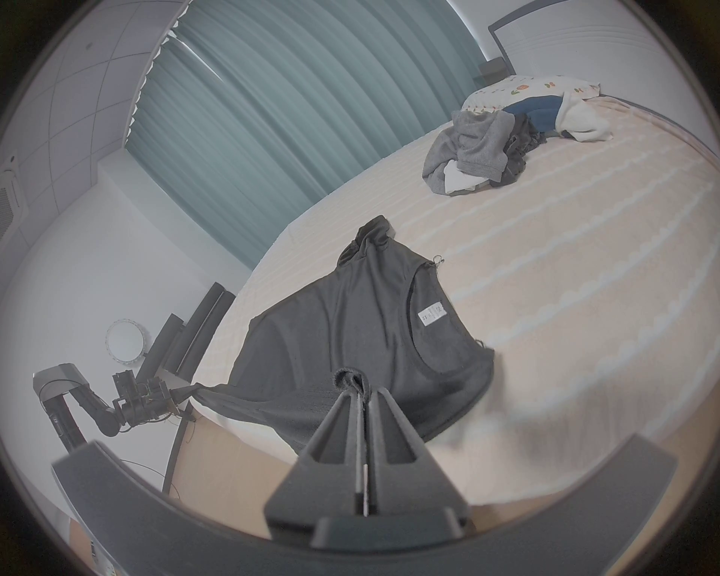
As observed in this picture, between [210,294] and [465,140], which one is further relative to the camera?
[210,294]

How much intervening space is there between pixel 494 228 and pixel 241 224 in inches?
96.47

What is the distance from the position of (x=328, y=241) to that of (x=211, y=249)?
234.0cm

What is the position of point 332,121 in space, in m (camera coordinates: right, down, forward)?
(-0.207, -1.264, 1.187)

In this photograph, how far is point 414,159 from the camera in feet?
2.315

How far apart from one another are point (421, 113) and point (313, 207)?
107.9 centimetres

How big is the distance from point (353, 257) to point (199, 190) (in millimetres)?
2405

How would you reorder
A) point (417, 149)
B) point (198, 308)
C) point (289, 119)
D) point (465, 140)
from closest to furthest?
point (465, 140), point (417, 149), point (289, 119), point (198, 308)

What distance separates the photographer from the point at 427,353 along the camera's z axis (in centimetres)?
20.5

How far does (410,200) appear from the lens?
19.05 inches

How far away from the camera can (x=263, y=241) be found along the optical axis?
2.171 meters

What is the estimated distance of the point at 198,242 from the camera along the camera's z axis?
77.48 inches

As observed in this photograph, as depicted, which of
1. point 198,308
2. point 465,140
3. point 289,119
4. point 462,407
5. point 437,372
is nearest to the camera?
point 462,407

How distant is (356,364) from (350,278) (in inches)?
7.58

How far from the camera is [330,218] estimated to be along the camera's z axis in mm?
829

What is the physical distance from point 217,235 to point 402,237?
264.9 cm

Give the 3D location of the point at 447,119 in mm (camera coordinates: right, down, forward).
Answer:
(655, -1249, 1078)

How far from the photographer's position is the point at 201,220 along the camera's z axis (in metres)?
1.947

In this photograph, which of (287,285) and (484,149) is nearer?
(484,149)

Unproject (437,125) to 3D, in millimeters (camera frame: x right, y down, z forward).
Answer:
(579, -1212, 1121)

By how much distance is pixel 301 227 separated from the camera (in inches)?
44.54

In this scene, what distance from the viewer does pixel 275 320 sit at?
0.498 m

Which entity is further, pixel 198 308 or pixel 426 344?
pixel 198 308
